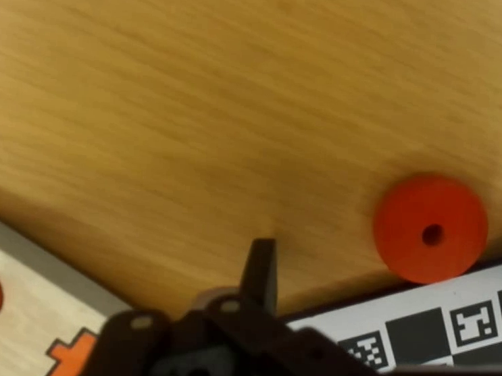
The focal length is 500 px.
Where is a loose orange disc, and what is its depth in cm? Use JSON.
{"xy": [417, 212], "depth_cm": 15.5}
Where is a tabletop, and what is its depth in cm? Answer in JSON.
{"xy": [153, 77], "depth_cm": 14.5}
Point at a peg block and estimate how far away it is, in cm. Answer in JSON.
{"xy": [21, 310], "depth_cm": 14.9}
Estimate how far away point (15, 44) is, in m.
0.139
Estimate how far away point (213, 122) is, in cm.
15.1
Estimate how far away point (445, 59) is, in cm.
15.0
